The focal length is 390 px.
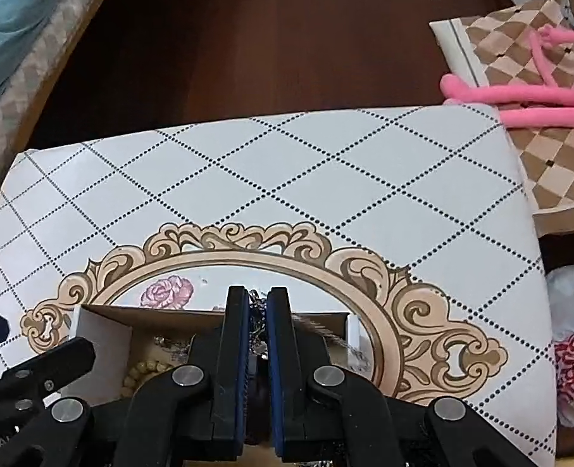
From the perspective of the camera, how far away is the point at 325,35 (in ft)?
3.429

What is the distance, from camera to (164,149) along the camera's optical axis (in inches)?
14.51

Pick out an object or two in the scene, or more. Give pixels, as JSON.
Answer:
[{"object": "silver chain", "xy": [255, 307]}]

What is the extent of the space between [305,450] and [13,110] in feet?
2.244

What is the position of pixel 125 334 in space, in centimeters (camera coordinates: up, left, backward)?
(-8.2, 12.5, -28.2)

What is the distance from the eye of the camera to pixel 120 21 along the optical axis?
1.293m

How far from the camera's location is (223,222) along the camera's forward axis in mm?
324

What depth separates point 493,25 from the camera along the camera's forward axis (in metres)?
0.620

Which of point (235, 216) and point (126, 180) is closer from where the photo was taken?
point (235, 216)

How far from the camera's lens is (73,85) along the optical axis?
1.168 metres

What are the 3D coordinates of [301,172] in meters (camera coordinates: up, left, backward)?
(0.051, -0.013, -0.330)

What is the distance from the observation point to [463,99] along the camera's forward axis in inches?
22.97

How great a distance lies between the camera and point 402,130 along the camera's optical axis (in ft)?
1.078

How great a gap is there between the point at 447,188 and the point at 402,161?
45mm

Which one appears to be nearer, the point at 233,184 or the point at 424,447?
the point at 424,447

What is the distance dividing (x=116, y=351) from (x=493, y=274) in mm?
291

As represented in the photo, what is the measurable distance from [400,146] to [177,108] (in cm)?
84.7

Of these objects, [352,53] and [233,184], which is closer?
[233,184]
